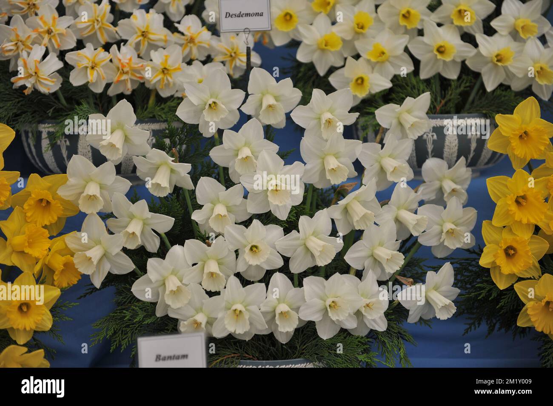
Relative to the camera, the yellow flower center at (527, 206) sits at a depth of 108 centimetres.
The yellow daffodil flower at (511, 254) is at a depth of 109 centimetres.
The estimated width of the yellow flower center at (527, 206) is 5 centimetres.
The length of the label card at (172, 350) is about 8 centimetres.
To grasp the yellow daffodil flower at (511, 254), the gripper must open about 9 centimetres.
